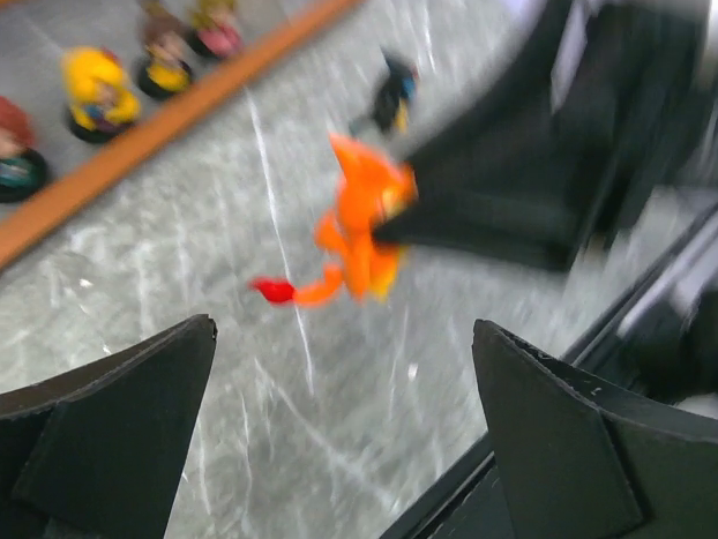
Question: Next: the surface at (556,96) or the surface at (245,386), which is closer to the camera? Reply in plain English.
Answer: The surface at (556,96) and the surface at (245,386) differ in depth, and the closer of them is the surface at (556,96).

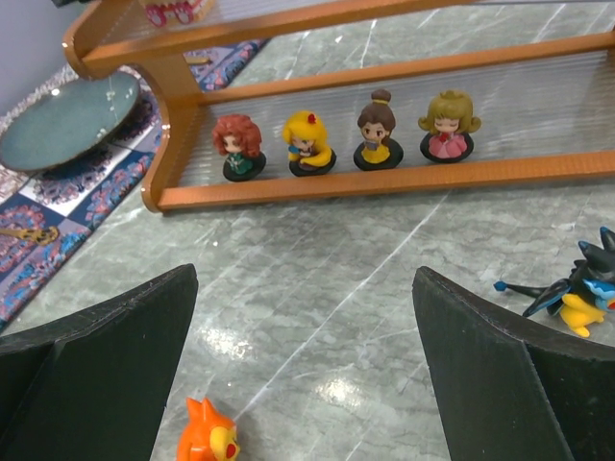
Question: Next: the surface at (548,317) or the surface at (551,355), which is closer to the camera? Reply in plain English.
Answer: The surface at (548,317) and the surface at (551,355) differ in depth, and the closer of them is the surface at (551,355).

